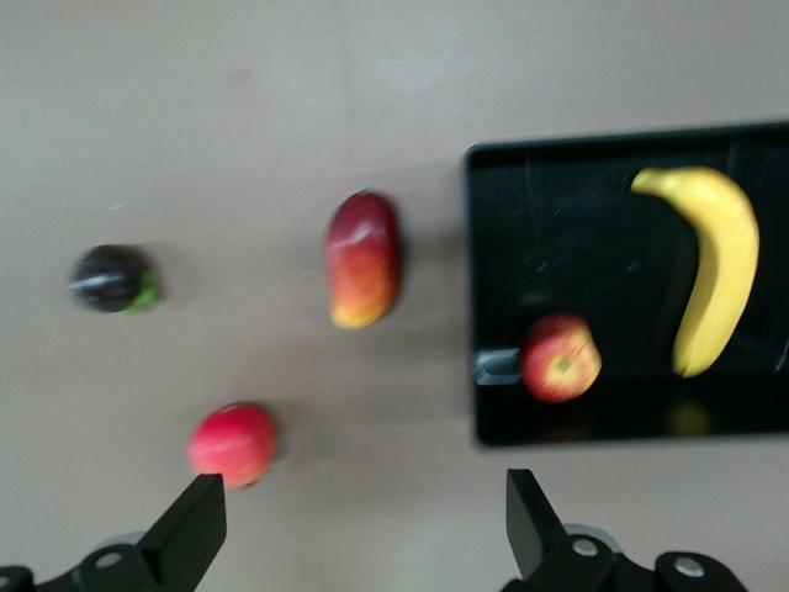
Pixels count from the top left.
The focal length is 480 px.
Robot, how far forward along the gripper's axis is the banana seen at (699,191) from your fingertips? Reply in plain English. Answer: Around 234 millimetres forward.
Please say whether the apple seen at (560,357) lies to the right of the robot's hand. (Y/N) Answer: Y
In which lateral direction, left or right, does the banana sit relative to the gripper? Reply in plain English. Answer: Right for the banana.
Depth estimate for the apple seen at (560,357), please. Reply in plain English. Answer: Roughly 402 millimetres.
